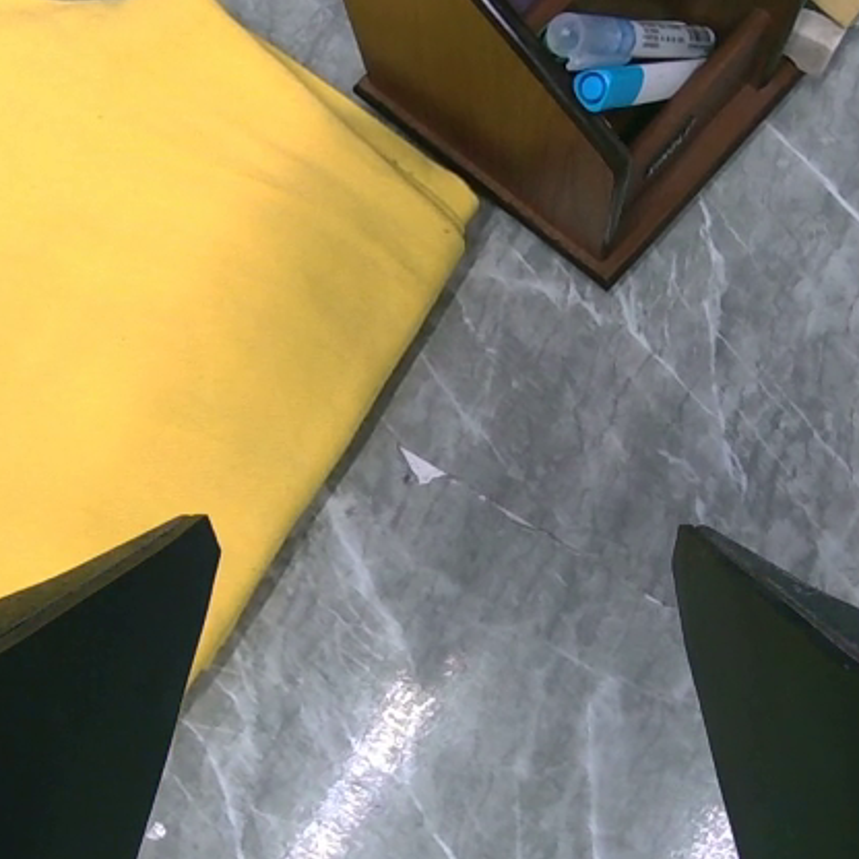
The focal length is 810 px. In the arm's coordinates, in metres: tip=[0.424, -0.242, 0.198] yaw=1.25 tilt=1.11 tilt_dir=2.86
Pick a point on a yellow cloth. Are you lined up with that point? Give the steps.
Yellow cloth: at (131, 267)
Going straight down, the gripper lands at: (500, 590)
Offset right in the image ≈ -0.149 m
Offset up in the image ≈ 0.127 m
Image right, in the arm's axes = (cos(yaw), sin(yaw)) = (cos(1.25), sin(1.25)) = (0.315, 0.949)
Image up, in the arm's axes = (-sin(yaw), cos(yaw)) = (-0.949, 0.315)
Move = offset right * image right + offset up * image up = -0.149 * (0.315, 0.949) + 0.127 * (-0.949, 0.315) = (-0.167, -0.101) m
Goal = tip + move = (0.424, -0.242) + (-0.167, -0.101) = (0.257, -0.343) m
Distance to move = sqrt((-0.167)^2 + (-0.101)^2) = 0.195 m
Lined up (within 0.02 m)? 0.195 >= 0.02, so no
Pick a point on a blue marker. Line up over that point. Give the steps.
Blue marker: at (612, 87)
Going straight down, the gripper lands at: (500, 590)
Offset right in the image ≈ 0.040 m
Offset up in the image ≈ 0.145 m
Image right, in the arm's axes = (cos(yaw), sin(yaw)) = (cos(1.25), sin(1.25)) = (0.315, 0.949)
Image up, in the arm's axes = (-sin(yaw), cos(yaw)) = (-0.949, 0.315)
Move = offset right * image right + offset up * image up = 0.040 * (0.315, 0.949) + 0.145 * (-0.949, 0.315) = (-0.125, 0.084) m
Goal = tip + move = (0.424, -0.242) + (-0.125, 0.084) = (0.299, -0.158) m
Distance to move = sqrt((-0.125)^2 + 0.084^2) = 0.151 m
Already lined up (within 0.02 m)? 0.151 >= 0.02, so no
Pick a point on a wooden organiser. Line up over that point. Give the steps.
Wooden organiser: at (465, 77)
Going straight down, the gripper lands at: (500, 590)
Offset right in the image ≈ -0.007 m
Offset up in the image ≈ 0.170 m
Image right, in the arm's axes = (cos(yaw), sin(yaw)) = (cos(1.25), sin(1.25)) = (0.315, 0.949)
Image up, in the arm's axes = (-sin(yaw), cos(yaw)) = (-0.949, 0.315)
Move = offset right * image right + offset up * image up = -0.007 * (0.315, 0.949) + 0.170 * (-0.949, 0.315) = (-0.164, 0.047) m
Goal = tip + move = (0.424, -0.242) + (-0.164, 0.047) = (0.260, -0.195) m
Distance to move = sqrt((-0.164)^2 + 0.047^2) = 0.171 m
Already lined up (within 0.02 m)? 0.171 >= 0.02, so no
